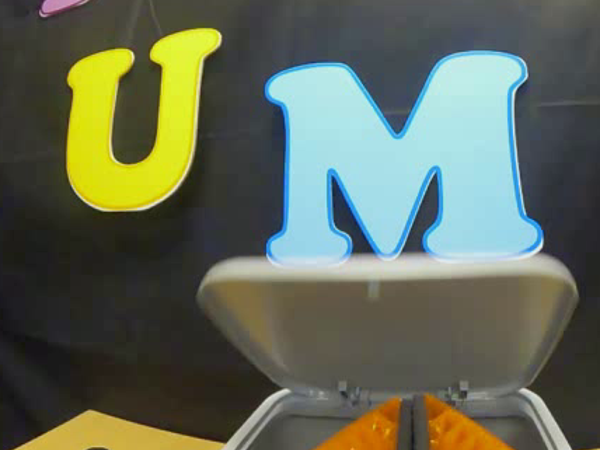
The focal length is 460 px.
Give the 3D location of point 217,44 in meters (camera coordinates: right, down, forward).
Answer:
(-0.134, -0.294, 0.602)

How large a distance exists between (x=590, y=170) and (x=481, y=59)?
212mm

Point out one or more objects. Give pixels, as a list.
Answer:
- raised lid [390,321]

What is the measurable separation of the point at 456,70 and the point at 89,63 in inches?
23.77

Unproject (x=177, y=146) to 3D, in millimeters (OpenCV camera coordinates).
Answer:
(-180, -123, 613)

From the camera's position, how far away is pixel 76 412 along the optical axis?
73.2cm

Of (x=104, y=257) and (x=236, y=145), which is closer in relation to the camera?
(x=236, y=145)

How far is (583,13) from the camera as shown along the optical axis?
0.44m

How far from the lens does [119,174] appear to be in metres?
0.64

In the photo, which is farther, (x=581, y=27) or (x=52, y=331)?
(x=52, y=331)

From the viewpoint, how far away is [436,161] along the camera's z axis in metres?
0.50

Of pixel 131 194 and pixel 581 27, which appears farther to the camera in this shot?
pixel 131 194

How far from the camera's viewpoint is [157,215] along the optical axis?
0.64m

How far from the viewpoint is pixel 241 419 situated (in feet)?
2.13

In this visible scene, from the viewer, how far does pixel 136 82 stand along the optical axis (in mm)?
645

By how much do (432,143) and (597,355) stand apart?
1.319ft

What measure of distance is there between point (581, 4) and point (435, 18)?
8.18 inches

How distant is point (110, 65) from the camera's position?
65.7 cm
